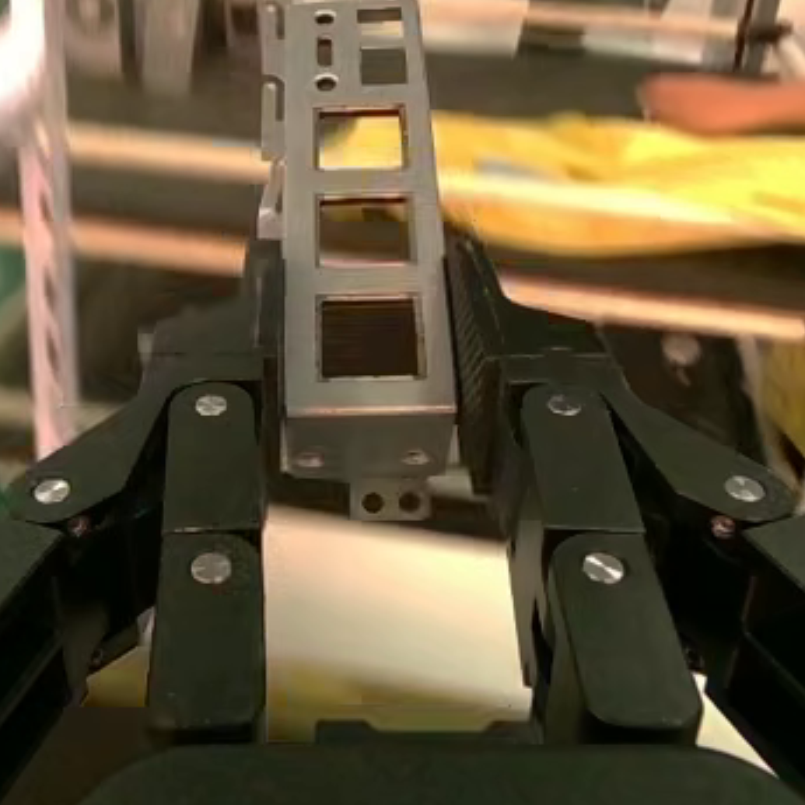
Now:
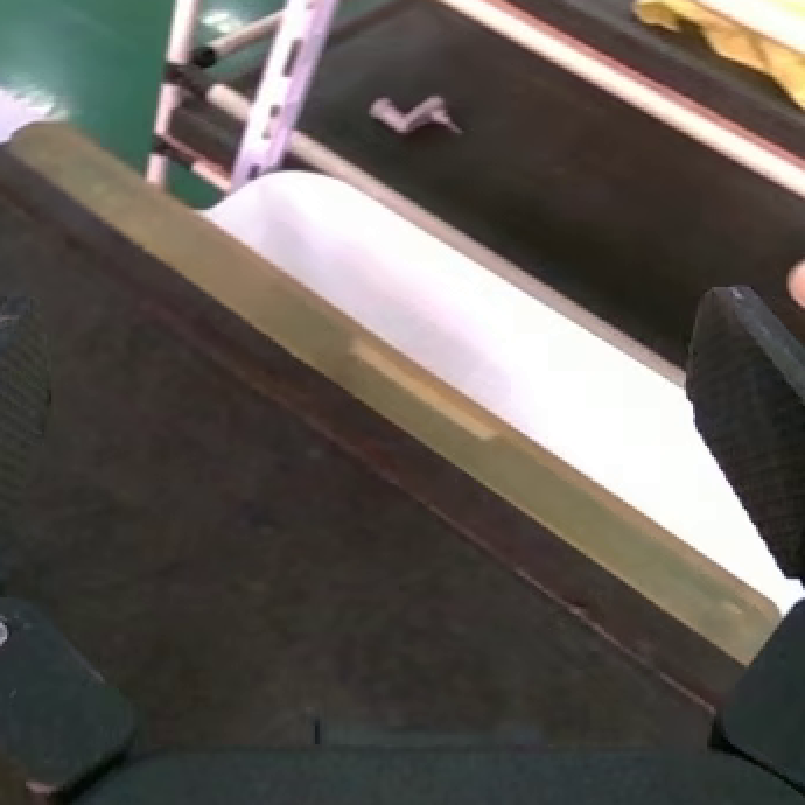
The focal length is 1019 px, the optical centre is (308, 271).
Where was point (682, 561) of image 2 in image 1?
hidden
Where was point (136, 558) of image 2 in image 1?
out of view
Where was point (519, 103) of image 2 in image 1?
hidden
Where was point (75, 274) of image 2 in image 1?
out of view
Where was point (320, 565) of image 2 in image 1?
out of view
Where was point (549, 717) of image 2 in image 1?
out of view
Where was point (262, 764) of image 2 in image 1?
on the gripper
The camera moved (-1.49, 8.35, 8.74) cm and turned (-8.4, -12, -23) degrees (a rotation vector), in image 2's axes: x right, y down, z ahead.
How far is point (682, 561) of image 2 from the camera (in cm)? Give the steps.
Same point in image 1: hidden, so can't triangulate
Estimated depth ≈ 43.9 cm
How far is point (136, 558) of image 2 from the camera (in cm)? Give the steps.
Same point in image 1: out of view, so can't triangulate
Estimated depth ≈ 37.8 cm
